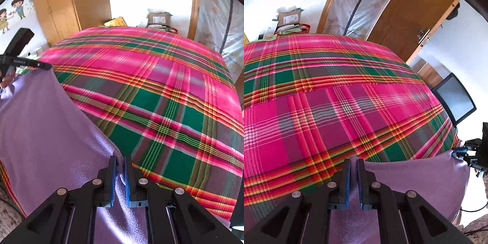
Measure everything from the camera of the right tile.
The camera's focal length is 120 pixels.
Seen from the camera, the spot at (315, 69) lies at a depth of nineteen centimetres.
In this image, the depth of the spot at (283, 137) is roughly eleven centimetres.
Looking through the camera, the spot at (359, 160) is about eleven centimetres away.
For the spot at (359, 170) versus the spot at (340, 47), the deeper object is the spot at (340, 47).
